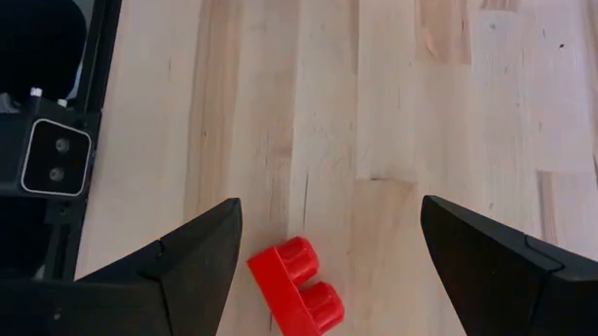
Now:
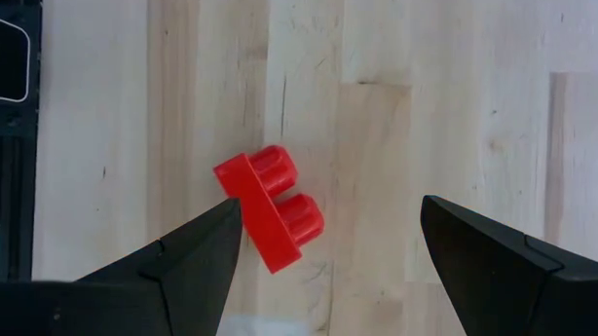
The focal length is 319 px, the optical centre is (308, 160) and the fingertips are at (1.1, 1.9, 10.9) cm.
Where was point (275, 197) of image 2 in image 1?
[300, 286]
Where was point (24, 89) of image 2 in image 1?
[81, 183]
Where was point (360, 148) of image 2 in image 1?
[374, 238]
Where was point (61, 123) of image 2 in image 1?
[106, 212]
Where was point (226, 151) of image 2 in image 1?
[255, 241]
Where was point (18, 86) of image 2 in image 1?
[76, 181]
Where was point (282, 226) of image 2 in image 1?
[306, 313]
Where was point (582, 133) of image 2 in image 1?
[571, 229]
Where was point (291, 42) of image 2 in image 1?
[312, 143]
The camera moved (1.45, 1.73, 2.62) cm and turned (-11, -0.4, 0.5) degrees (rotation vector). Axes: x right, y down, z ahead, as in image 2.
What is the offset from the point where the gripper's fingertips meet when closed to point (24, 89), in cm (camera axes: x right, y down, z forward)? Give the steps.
Match in image 1: (81, 183)
Lens distortion: small
With the camera's turn undone = (81, 183) rotated by (11, 0.4, -0.5) degrees = (83, 124)
Shift in x = 83 - 24 = 59 px
Pixels from centre = 83 - 308 = -225 px
Depth = (focal length * move right - pixels from centre * move ahead) / shift = (319 * 1.45 - (-225) * 2.62) / 59 = (462.55 - (-589.5)) / 59 = 1052.05 / 59 = 17.8 cm
Right of the camera ≈ -16.1 cm
Down from the camera ≈ -4.0 cm
From the fingertips = (right, down, depth) - fingertips = (-16.1, -4.0, 17.8) - (1.1, 1.9, 10.9) = (-17.2, -5.9, 6.9) cm
Would closing now pinch that exact spot? no
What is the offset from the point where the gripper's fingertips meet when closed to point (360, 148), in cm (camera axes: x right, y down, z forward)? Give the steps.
Match in image 1: (374, 238)
Lens distortion: small
With the camera's turn undone = (374, 238) rotated by (11, 0.4, -0.5) degrees = (375, 175)
Shift in y = 175 - 148 = 27 px
Pixels from centre = 175 - 160 = 15 px
Depth = (focal length * move down - pixels from centre * move ahead) / shift = (319 * 1.73 - 15 * 2.62) / 27 = (551.87 - 39.3) / 27 = 512.57 / 27 = 19.0 cm
Right of the camera = (x - centre x) * depth / focal length = (360 - 308) * 19.0 / 319 = 3.1 cm
Down from the camera = (y - centre y) * depth / focal length = (148 - 160) * 19.0 / 319 = -0.7 cm
From the fingertips = (right, down, depth) - fingertips = (3.1, -0.7, 19.0) - (1.1, 1.9, 10.9) = (2.0, -2.6, 8.1) cm
Would closing now pinch that exact spot? no
